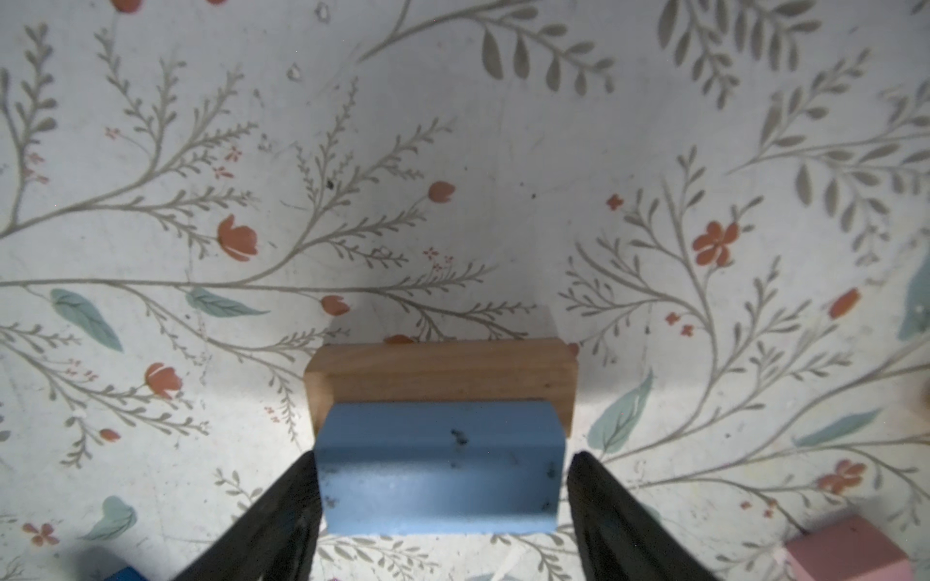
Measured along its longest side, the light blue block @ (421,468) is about 59 mm.
